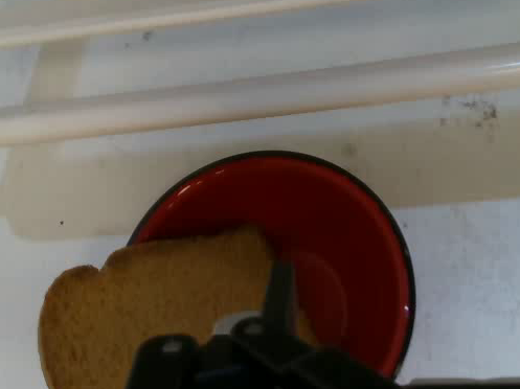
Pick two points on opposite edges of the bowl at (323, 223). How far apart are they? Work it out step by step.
True span ≈ 14.7 cm
Edges: (184, 178), (414, 299)
Span in the image = √((414 - 184)² + (299 - 178)²) = 260 px
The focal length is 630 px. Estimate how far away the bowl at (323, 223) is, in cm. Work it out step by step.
Distance = focal length · true span / span in the image = 630 · 14.7 / 260 = 35.6 cm
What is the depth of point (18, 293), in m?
0.42
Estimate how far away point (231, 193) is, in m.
0.37
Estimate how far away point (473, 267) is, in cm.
37.7
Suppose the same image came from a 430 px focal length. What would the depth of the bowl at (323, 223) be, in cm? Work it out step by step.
Distance = focal length · true span / span in the image = 430 · 14.7 / 260 = 24.3 cm
